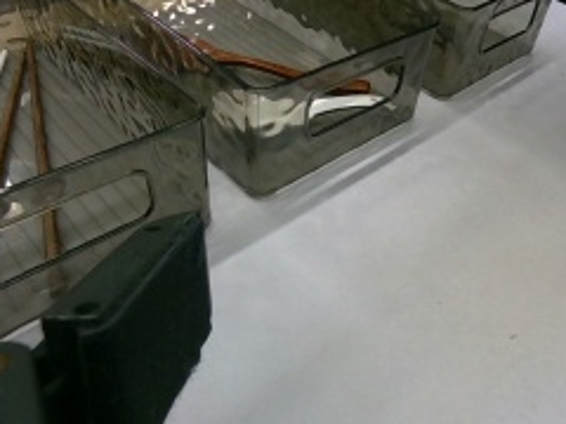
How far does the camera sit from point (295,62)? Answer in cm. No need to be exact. It's about 42cm away.
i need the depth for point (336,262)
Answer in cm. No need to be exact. About 28cm.
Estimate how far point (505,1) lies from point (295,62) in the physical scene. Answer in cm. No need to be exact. Around 17cm.
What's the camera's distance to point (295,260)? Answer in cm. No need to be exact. 28cm from the camera.
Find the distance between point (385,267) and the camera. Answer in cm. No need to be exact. Approximately 28cm.
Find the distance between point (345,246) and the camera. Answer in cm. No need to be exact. Estimated at 29cm.
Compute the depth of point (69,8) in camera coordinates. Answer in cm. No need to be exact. 32cm or so.
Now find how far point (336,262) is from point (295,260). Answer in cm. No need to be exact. They're about 2cm apart.
